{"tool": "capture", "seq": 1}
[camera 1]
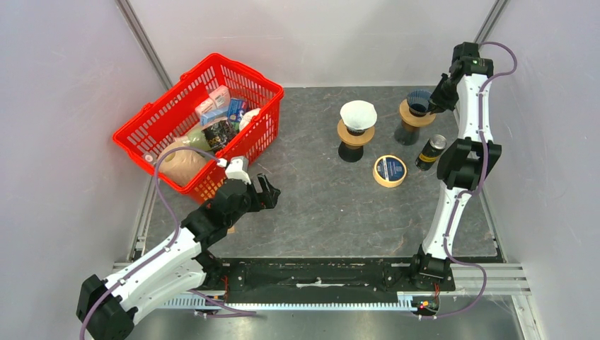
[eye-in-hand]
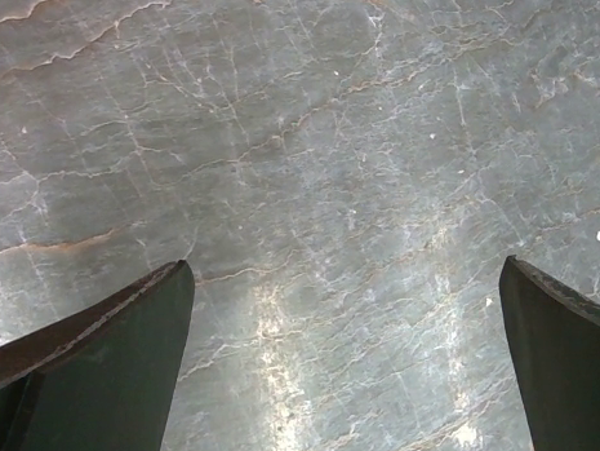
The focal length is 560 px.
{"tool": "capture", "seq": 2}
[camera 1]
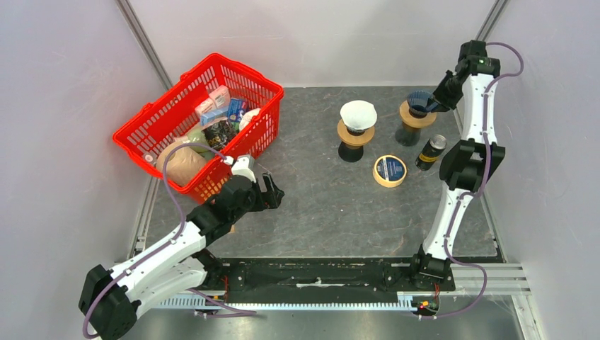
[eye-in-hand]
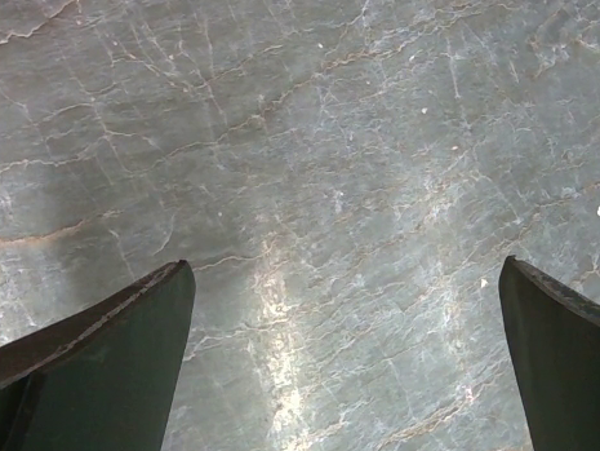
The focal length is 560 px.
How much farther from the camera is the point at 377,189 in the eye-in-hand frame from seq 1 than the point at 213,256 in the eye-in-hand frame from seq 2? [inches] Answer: 1.5
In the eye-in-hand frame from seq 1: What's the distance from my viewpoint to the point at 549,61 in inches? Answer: 13.0
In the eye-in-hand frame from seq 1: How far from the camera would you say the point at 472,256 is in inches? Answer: 11.8
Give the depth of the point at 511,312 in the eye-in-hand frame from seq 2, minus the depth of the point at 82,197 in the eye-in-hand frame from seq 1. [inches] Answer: -4.1
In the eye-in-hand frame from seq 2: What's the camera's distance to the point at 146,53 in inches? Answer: 9.2
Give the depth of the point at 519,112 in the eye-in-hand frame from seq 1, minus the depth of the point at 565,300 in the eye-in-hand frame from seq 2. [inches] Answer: 8.4
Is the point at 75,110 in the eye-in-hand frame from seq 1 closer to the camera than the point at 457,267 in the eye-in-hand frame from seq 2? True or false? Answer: True
